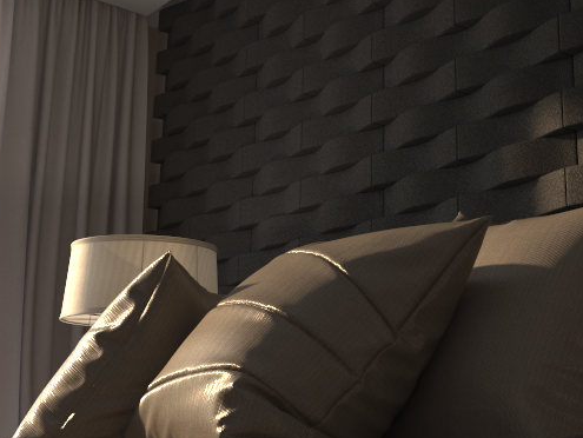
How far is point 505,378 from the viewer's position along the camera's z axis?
1.54m

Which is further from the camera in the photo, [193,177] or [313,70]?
[193,177]

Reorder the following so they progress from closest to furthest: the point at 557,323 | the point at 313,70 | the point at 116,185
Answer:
1. the point at 557,323
2. the point at 313,70
3. the point at 116,185

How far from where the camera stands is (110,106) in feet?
15.1

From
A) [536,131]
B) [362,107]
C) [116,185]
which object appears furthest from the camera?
[116,185]

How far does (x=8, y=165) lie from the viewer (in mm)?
4268

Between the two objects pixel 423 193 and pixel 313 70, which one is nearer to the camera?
pixel 423 193

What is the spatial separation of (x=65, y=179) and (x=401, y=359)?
308 centimetres

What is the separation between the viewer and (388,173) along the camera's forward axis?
3095mm

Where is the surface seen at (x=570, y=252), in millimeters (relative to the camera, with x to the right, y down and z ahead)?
(444, 55, 1619)

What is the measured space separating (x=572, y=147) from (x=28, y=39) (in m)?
2.63

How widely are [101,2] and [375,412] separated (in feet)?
11.3

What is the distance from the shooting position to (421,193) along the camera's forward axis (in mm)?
2931

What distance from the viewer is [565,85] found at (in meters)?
2.54

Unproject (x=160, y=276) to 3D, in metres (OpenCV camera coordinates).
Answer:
(-0.23, 0.10, 1.89)

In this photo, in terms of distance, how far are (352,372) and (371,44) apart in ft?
6.01

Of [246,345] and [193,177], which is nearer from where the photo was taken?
[246,345]

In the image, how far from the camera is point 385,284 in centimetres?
162

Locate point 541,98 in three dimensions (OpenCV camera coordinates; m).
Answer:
(0.64, -0.31, 2.58)

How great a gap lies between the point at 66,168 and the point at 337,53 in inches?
60.5

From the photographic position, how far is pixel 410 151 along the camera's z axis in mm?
3049

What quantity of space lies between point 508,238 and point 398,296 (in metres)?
0.25

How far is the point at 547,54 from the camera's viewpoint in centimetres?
256
